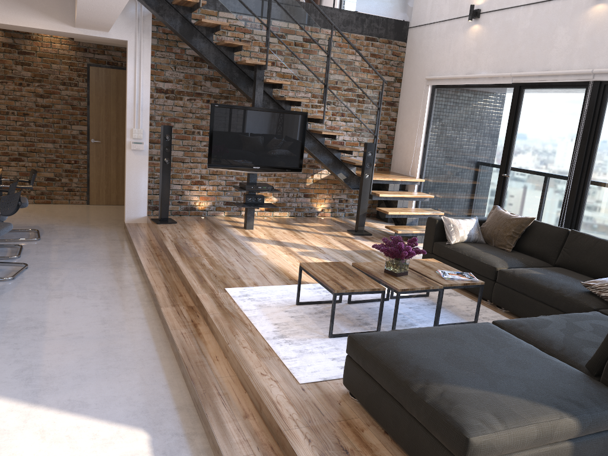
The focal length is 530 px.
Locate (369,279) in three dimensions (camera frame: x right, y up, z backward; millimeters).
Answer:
(481, -317, -3863)

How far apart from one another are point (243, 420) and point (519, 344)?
156cm

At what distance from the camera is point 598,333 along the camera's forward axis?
123 inches

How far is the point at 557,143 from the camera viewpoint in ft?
18.1

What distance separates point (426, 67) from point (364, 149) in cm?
167

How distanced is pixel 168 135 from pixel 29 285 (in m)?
2.54

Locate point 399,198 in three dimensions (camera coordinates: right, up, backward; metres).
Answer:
(1.29, 0.52, -7.15)

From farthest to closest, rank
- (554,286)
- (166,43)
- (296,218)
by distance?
(296,218) > (166,43) > (554,286)

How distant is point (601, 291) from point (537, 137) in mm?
2444

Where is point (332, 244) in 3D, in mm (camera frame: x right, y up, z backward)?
(339, -99, -6330)

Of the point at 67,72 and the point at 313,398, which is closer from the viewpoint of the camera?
the point at 313,398

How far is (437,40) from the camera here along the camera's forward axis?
7.18 m

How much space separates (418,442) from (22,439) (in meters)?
1.92

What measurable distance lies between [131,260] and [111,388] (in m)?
2.67

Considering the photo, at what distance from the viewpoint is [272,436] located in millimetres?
2653

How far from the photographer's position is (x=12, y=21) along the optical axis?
19.2 feet

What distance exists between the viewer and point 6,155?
7.68 metres

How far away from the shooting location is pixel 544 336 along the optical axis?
3036 millimetres

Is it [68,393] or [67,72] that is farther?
[67,72]

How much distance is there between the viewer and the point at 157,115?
669 cm

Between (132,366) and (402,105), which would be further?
(402,105)

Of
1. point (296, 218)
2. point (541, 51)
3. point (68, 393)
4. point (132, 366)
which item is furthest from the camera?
point (296, 218)

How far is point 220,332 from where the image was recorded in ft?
11.7
